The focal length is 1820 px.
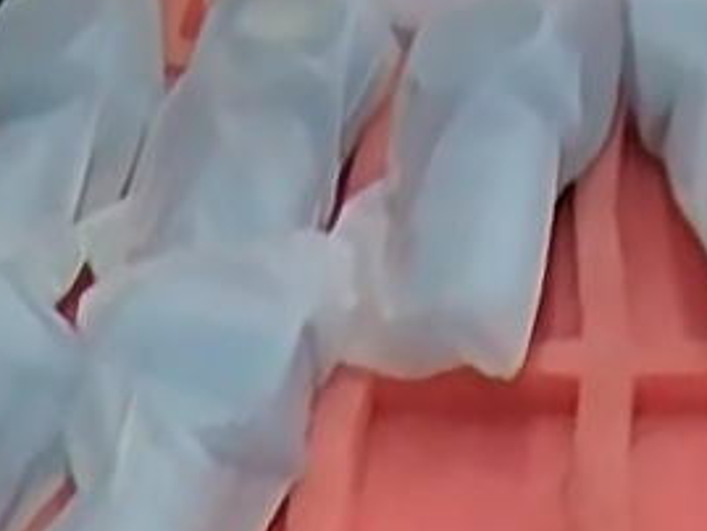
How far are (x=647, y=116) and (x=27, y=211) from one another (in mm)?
227

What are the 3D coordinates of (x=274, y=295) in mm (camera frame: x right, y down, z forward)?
(-24, 9, 563)

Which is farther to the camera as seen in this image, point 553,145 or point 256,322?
point 553,145

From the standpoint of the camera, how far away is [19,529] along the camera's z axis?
532mm

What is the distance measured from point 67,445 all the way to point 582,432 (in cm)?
16.5

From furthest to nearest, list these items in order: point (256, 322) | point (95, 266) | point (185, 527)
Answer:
point (95, 266) → point (256, 322) → point (185, 527)

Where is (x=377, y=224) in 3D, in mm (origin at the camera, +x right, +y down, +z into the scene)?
(8, -14, 626)

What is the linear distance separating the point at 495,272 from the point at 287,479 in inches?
3.65

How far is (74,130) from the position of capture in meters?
0.65

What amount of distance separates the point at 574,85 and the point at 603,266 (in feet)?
0.22

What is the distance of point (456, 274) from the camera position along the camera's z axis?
56.5 centimetres

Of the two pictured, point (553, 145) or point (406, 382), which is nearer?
point (406, 382)

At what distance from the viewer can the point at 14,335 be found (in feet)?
1.79

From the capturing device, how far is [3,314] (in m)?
0.55

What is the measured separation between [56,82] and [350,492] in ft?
0.66

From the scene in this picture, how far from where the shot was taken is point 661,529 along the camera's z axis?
1.769 ft

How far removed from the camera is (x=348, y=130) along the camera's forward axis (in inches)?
26.48

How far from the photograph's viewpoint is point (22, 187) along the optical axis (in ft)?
2.04

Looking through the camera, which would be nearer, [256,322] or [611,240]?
[256,322]

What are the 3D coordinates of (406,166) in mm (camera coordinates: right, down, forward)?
(19, -35, 646)

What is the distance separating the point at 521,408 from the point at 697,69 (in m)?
0.14

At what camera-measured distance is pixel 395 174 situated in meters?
0.65

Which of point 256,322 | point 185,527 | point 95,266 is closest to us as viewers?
point 185,527
